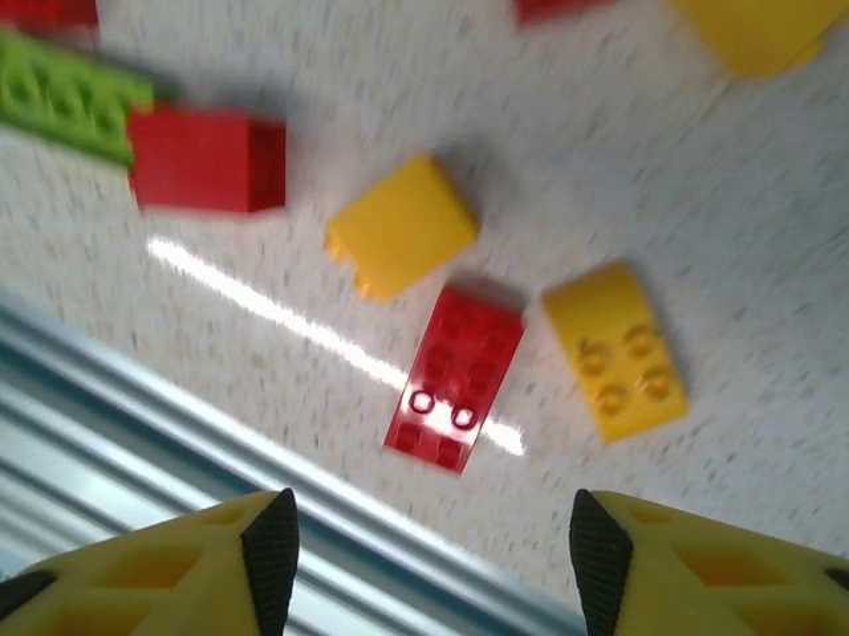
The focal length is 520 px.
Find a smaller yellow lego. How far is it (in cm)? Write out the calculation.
Position in the image: (411, 224)
Edges: (354, 264), (455, 192)
Size in the image = √((455 - 354)² + (264 - 192)²) = 124 px
True size ≈ 3.9 cm
Distance = focal length × true size / size in the image = 520 × 3.9 / 124 = 16.4 cm
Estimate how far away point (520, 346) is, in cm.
19.8
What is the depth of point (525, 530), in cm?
22.0
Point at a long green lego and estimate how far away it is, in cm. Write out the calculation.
Position in the image: (66, 98)
Edges: (52, 139), (82, 54)
Size in the image = √((82 - 52)² + (139 - 54)²) = 90 px
True size ≈ 3.2 cm
Distance = focal length × true size / size in the image = 520 × 3.2 / 90 = 18.5 cm
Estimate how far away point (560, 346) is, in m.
0.196
